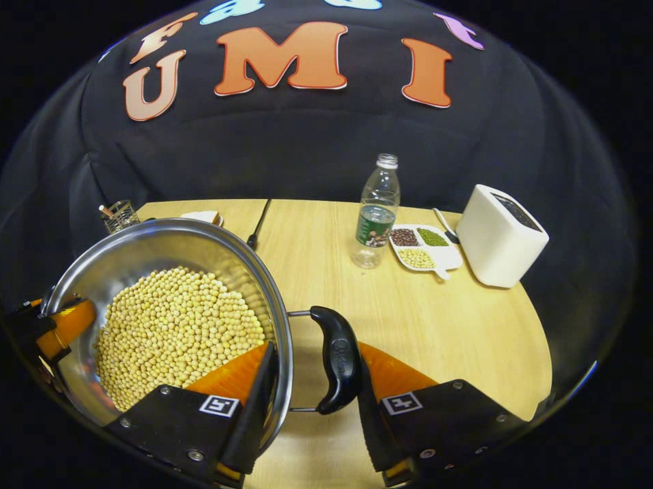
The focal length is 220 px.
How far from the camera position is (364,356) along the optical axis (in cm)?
11.5

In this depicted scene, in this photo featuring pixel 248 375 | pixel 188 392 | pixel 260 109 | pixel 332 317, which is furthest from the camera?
pixel 260 109

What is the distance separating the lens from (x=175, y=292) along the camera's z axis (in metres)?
0.189

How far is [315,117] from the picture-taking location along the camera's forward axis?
491 mm

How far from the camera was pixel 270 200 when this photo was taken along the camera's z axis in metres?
0.584

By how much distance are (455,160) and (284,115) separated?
53.8 cm

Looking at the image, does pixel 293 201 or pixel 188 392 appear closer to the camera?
pixel 188 392

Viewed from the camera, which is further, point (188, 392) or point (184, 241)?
point (184, 241)

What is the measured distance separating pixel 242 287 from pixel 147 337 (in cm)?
12.4

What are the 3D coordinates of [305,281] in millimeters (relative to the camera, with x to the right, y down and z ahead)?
(-36, 72, 367)

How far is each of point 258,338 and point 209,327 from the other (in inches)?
2.05

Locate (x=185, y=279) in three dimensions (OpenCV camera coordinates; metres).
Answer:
(-0.156, 0.044, 0.202)

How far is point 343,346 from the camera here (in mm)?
115

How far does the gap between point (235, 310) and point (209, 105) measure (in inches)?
23.75

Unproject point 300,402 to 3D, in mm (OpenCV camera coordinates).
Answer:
(-25, 213, 193)

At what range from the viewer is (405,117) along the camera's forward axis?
19.12 inches

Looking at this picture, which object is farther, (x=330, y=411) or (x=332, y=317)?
(x=332, y=317)

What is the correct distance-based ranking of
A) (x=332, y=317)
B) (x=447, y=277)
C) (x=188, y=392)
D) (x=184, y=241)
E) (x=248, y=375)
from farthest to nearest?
1. (x=447, y=277)
2. (x=184, y=241)
3. (x=332, y=317)
4. (x=248, y=375)
5. (x=188, y=392)

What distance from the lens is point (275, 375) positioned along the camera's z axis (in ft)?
0.335

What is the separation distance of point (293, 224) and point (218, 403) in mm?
455

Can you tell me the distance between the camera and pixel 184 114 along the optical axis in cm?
41.4

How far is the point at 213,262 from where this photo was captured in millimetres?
198

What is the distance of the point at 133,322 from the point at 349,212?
0.524m
